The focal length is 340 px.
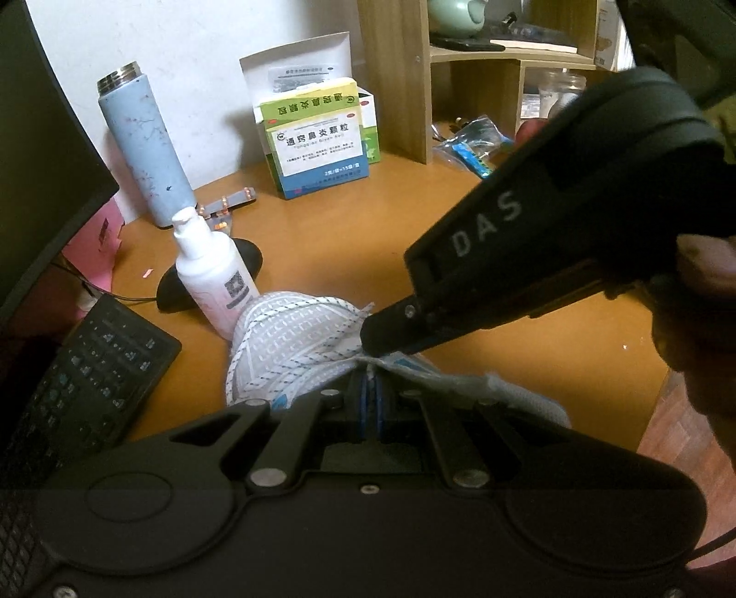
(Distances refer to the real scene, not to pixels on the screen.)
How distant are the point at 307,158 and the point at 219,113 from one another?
188mm

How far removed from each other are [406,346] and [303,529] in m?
0.08

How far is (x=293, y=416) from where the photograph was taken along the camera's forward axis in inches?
3.34

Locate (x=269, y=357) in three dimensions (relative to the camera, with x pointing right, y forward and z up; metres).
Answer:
(-0.050, 0.164, -0.030)

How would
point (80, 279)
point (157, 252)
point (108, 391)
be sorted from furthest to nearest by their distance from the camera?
point (157, 252) → point (80, 279) → point (108, 391)

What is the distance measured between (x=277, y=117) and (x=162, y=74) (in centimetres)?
21.5

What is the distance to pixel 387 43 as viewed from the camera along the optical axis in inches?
12.91

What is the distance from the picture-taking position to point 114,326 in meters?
0.24

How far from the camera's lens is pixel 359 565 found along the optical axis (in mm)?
39

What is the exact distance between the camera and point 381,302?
0.859ft

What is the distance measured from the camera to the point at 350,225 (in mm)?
328

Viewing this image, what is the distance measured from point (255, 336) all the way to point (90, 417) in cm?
17.6

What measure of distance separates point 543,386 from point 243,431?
19.4 cm

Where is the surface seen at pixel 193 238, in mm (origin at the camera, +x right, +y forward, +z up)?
(-108, 188, 37)

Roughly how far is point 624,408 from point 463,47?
1.281ft

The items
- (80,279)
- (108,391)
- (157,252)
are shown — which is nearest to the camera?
(108,391)

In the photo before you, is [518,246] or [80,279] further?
[80,279]

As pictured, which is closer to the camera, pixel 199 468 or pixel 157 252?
pixel 199 468

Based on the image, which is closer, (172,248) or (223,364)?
(223,364)

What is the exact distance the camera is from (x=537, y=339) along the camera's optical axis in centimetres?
22.4

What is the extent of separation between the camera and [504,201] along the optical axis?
0.06 metres

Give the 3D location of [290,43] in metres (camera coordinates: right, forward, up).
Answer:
(-0.090, 0.305, 0.291)

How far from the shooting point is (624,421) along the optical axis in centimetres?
17.2
